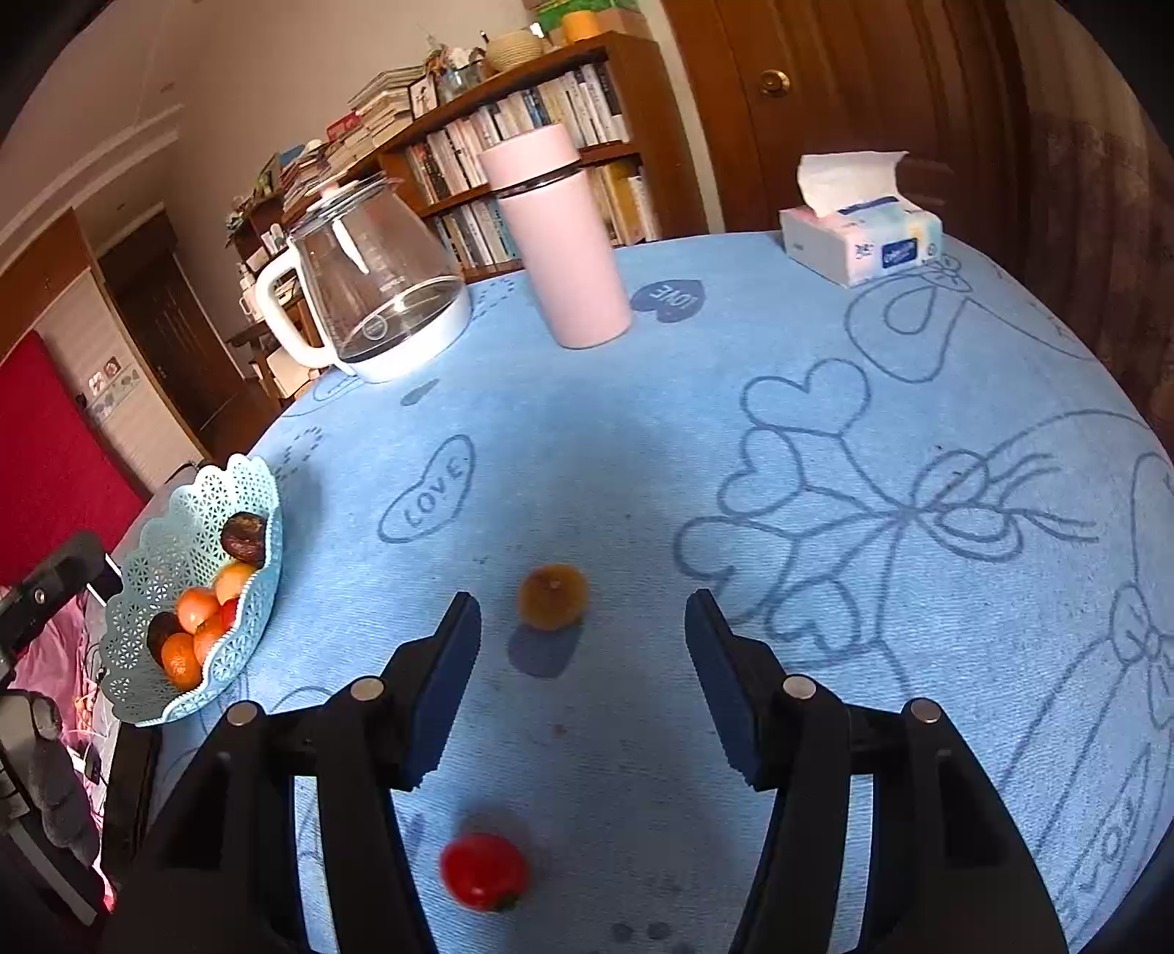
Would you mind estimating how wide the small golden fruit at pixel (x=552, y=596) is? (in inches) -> 1.1 in
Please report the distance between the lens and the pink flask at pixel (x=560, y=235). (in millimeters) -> 261 mm
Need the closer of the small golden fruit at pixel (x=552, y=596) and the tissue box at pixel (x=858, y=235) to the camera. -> the small golden fruit
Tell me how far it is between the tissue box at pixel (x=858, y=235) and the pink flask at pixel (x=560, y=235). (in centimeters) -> 22.1 cm
